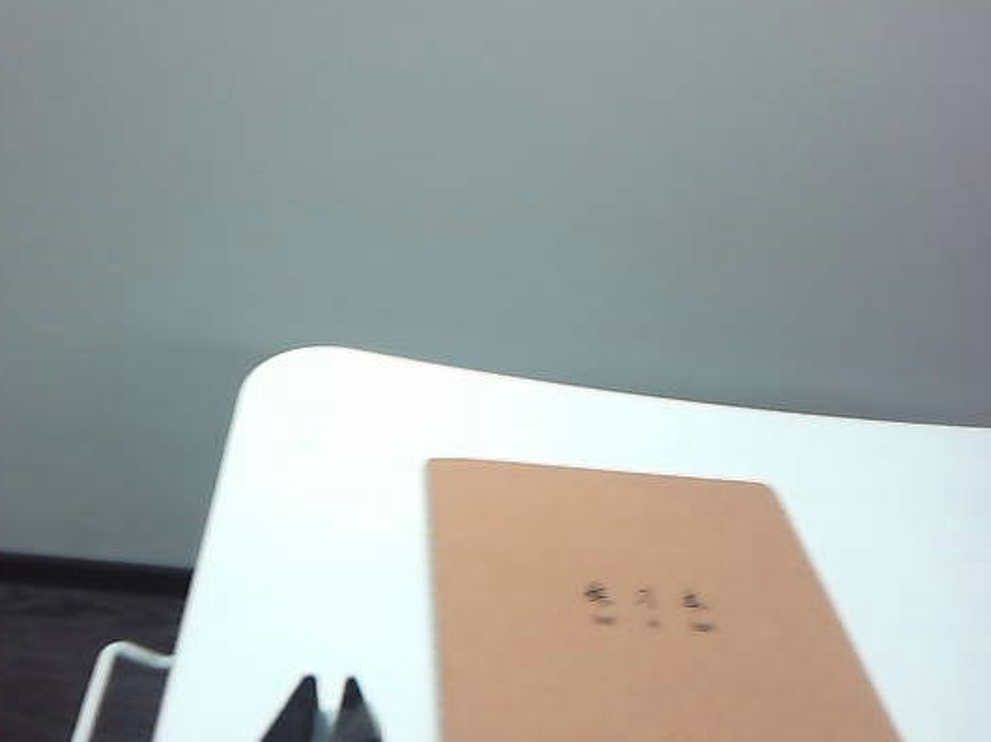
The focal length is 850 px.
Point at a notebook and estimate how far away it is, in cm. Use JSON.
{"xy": [647, 656], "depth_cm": 34.4}
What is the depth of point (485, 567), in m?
0.373
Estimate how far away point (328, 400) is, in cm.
45.9
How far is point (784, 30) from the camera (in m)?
0.706
